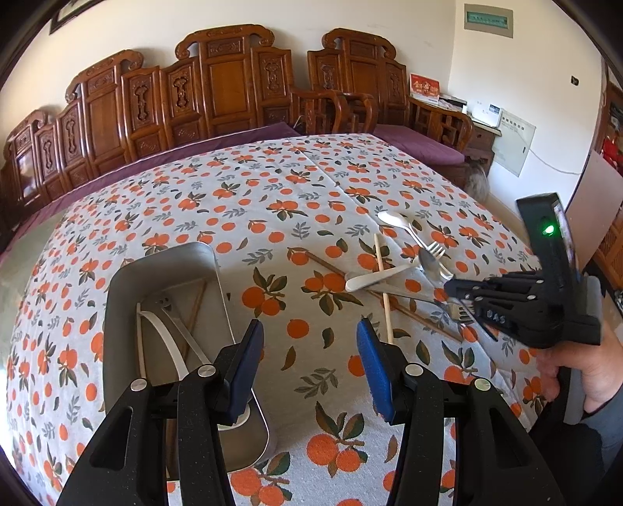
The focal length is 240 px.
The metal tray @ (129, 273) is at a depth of 20 centimetres.
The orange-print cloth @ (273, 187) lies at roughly 41 centimetres from the camera.
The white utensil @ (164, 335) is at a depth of 19 centimetres.
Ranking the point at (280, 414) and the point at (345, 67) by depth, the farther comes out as the point at (345, 67).
